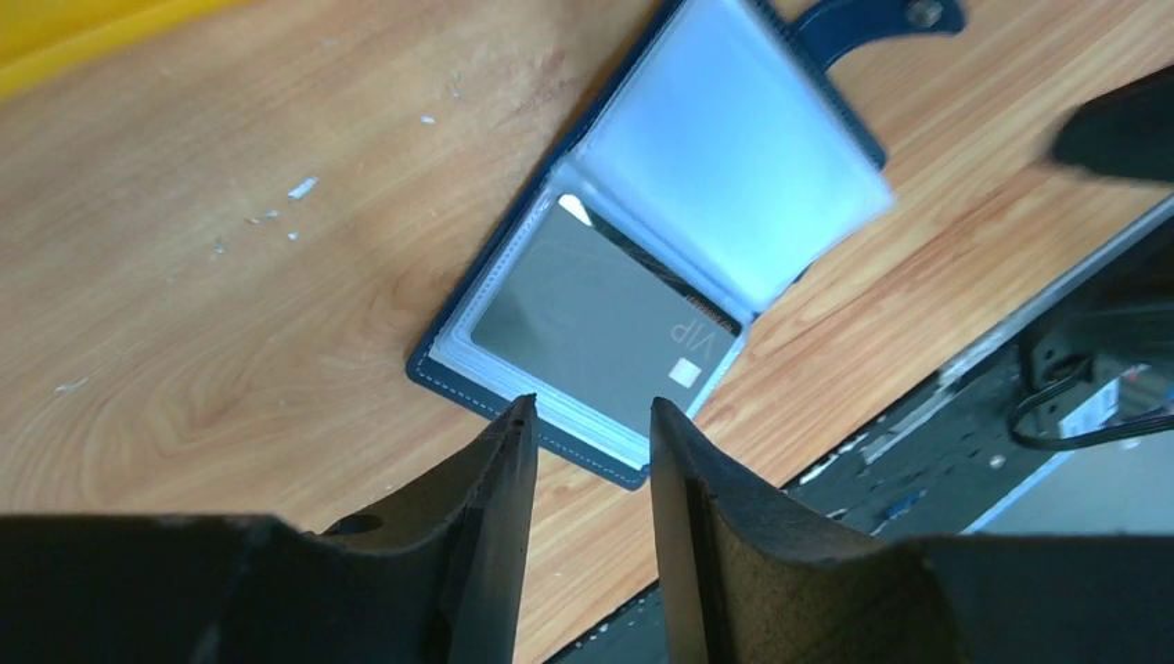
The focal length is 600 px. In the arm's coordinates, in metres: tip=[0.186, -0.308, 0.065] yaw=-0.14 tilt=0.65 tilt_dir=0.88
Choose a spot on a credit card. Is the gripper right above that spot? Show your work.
Credit card: at (595, 325)
Spot straight below the gripper: (538, 346)
Error right in the image ≈ 0.019 m
Error up in the image ≈ 0.006 m
Image right, in the arm's axes = (cos(yaw), sin(yaw)) = (cos(-0.14), sin(-0.14)) = (0.990, -0.140)
Image up, in the arm's axes = (-sin(yaw), cos(yaw)) = (0.140, 0.990)
Move = error right × image right + error up × image up = 0.019 × (0.990, -0.140) + 0.006 × (0.140, 0.990) = (0.020, 0.003) m
Goal = tip + move = (0.186, -0.308) + (0.020, 0.003) = (0.206, -0.305) m
Length of the move = √(0.020² + 0.003²) = 0.02022 m
Lined up (within 0.02 m)? 0.02022 ≥ 0.02, so no
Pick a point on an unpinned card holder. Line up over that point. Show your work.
Unpinned card holder: at (734, 172)
Spot straight below the gripper: (538, 346)
Error right in the image ≈ 0.062 m
Error up in the image ≈ 0.053 m
Image right, in the arm's axes = (cos(yaw), sin(yaw)) = (cos(-0.14), sin(-0.14)) = (0.990, -0.140)
Image up, in the arm's axes = (-sin(yaw), cos(yaw)) = (0.140, 0.990)
Move = error right × image right + error up × image up = 0.062 × (0.990, -0.140) + 0.053 × (0.140, 0.990) = (0.069, 0.044) m
Goal = tip + move = (0.186, -0.308) + (0.069, 0.044) = (0.255, -0.264) m
Length of the move = √(0.069² + 0.044²) = 0.082 m
Lined up before the move (within 0.02 m)? 0.082 ≥ 0.02, so no
